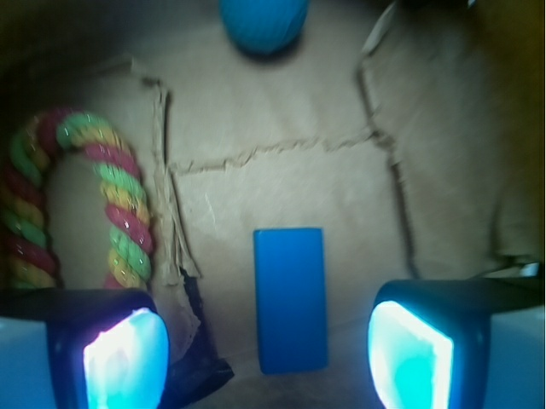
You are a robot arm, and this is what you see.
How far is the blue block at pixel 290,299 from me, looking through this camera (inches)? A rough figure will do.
approximately 5 in

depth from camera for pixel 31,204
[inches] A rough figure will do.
approximately 5 in

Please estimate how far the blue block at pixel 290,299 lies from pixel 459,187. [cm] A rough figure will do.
approximately 11 cm

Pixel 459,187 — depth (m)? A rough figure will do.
approximately 0.14 m

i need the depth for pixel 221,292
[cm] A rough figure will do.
approximately 13 cm

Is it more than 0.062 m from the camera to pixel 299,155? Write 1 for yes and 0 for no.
1

